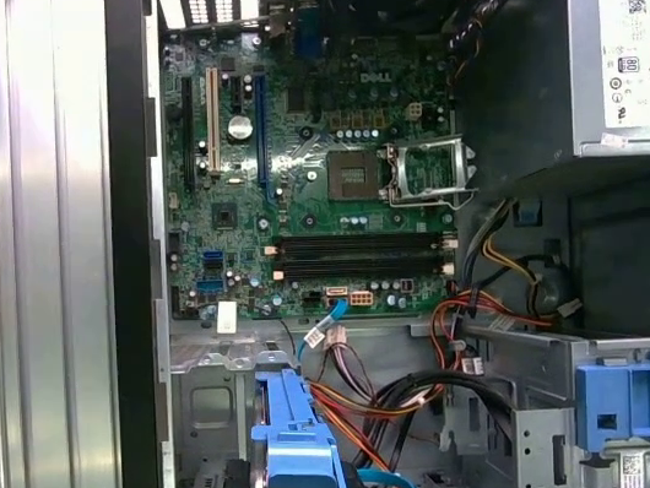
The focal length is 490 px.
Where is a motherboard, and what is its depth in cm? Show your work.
Pixel: (285, 129)
Opposite edges: (308, 42), (311, 316)
Apparent size = sqrt((311 - 308)**2 + (316 - 42)**2) = 274 px
Real size ~ 23.1 cm
Distance = focal length * real size / apparent size = 490 * 23.1 / 274 = 41.3 cm
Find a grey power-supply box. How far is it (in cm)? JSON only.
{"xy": [554, 92], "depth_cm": 28.7}
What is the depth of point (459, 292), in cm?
40.7
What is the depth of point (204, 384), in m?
0.426
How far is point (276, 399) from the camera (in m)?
0.186
